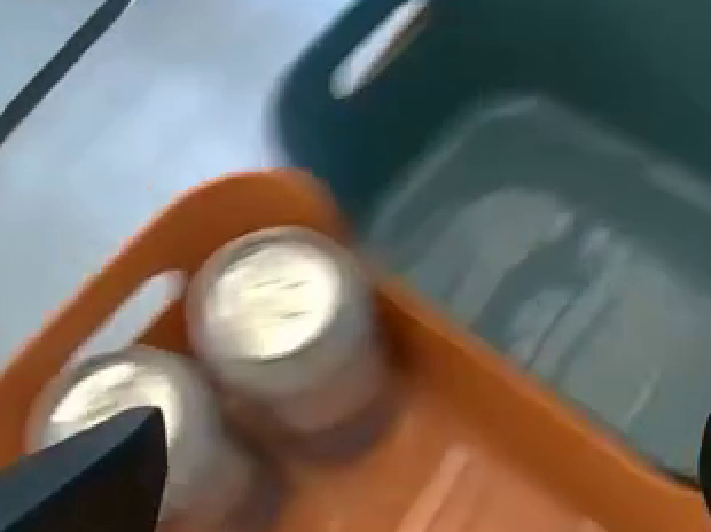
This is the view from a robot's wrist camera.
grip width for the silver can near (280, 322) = 6.5 centimetres
